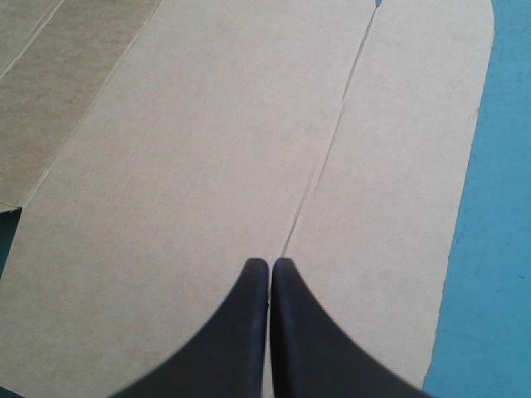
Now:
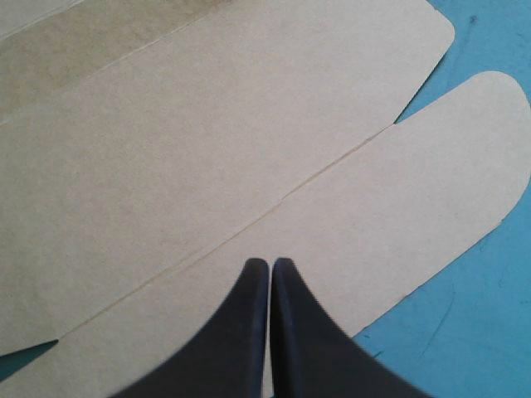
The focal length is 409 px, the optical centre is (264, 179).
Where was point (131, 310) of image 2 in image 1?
[111, 316]
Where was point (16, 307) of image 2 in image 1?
out of view
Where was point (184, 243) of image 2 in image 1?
[163, 246]
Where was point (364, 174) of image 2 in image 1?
[342, 170]
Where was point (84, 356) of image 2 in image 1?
[64, 365]
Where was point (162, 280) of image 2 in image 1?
[142, 285]
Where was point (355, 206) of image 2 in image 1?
[333, 202]
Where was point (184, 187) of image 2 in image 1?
[162, 190]
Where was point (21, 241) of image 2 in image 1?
out of view
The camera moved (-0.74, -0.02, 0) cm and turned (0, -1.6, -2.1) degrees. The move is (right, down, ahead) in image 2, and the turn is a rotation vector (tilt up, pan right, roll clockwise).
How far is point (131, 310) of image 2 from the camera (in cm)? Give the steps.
Same point in image 1: (111, 316)
Lens distortion: small
Without the rotation = (111, 316) rotated by (0, 1.6, 2.1) degrees = (119, 309)
Parallax in x = 119 - 131 = -12 px
Pixels from centre = 119 - 264 = -145 px
Depth = (focal length · move right - pixels from centre · move ahead) / parallax = (409 · (-0.74) - (-145) · 0) / (-12) = (-302.66 - 0) / (-12) = -302.66 / (-12) = 25.2 cm
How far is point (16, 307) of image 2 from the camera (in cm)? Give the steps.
Same point in image 1: out of view, so can't triangulate
Depth ≈ 26.4 cm
